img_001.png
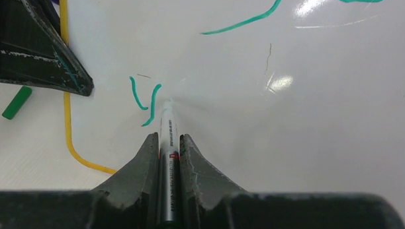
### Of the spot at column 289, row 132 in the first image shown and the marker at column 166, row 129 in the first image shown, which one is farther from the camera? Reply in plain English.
Probably the spot at column 289, row 132 in the first image shown.

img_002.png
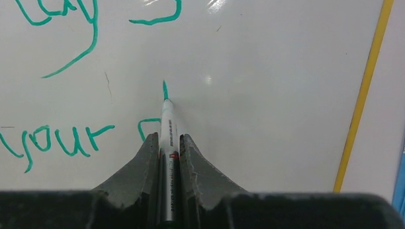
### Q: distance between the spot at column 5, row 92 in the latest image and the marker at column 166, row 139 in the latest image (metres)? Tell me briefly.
Looks like 0.15m.

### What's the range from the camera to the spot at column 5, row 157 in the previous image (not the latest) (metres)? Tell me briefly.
Its depth is about 0.28m.

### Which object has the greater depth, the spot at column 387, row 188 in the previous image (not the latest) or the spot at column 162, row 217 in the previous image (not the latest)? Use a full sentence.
The spot at column 387, row 188 in the previous image (not the latest) is the farther one.

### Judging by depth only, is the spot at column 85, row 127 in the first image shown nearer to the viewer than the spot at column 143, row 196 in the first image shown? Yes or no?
no

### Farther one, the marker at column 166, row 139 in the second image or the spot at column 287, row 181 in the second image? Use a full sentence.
That's the spot at column 287, row 181 in the second image.

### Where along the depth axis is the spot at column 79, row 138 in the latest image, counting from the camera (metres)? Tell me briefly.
It's 0.23m away.

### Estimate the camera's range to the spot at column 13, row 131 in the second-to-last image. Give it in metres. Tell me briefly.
The depth is 0.30m.

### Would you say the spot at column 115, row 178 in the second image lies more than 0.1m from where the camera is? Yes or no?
no

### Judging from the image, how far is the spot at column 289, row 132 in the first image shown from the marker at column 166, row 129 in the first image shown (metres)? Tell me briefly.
Straight line: 0.10m.

